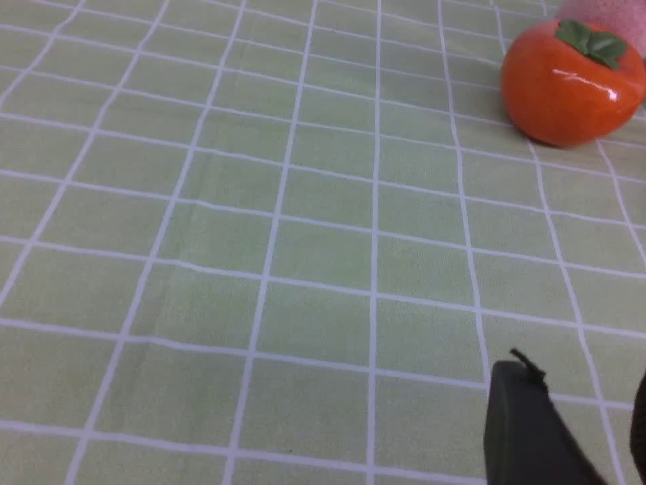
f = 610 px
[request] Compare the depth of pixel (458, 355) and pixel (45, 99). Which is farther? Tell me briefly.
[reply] pixel (45, 99)
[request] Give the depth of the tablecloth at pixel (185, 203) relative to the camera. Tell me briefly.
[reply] Roughly 11.1 in from the viewpoint.
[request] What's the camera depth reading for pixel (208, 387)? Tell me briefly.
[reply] It's 8.5 in away.
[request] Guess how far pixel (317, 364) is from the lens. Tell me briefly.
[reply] It's 9.1 in away.
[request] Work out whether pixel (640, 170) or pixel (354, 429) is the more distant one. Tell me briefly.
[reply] The more distant is pixel (640, 170).
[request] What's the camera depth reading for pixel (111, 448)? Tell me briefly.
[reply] Somewhere near 7.6 in.
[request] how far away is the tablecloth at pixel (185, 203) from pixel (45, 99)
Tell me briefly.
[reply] It comes to 4.0 in.
